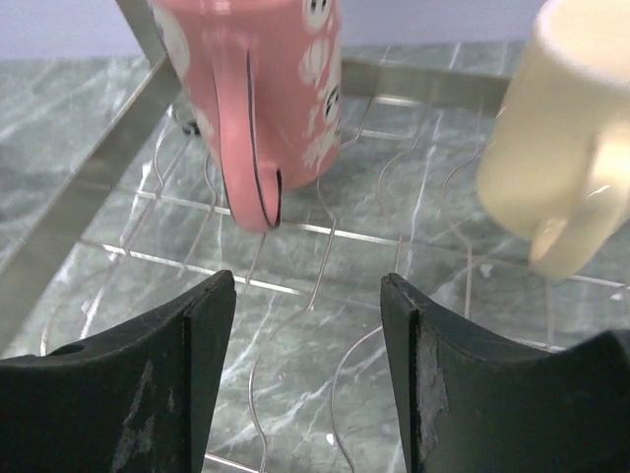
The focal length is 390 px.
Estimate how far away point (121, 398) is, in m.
0.07
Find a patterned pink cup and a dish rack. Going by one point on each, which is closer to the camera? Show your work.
Patterned pink cup: at (257, 63), depth ≈ 16.6 cm
Dish rack: at (141, 227), depth ≈ 29.0 cm
Comparison: 16.6 < 29.0
Answer: patterned pink cup
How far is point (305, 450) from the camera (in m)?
0.20
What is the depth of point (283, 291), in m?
0.25
